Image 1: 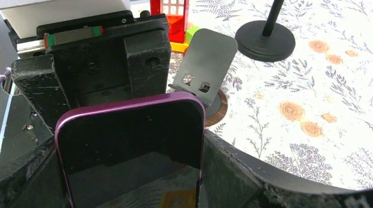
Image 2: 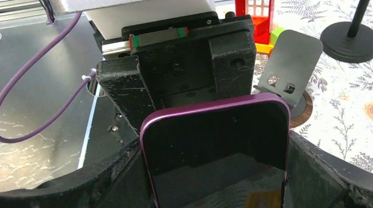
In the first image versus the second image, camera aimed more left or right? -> right
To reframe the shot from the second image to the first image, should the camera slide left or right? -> right
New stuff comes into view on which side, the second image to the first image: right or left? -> right
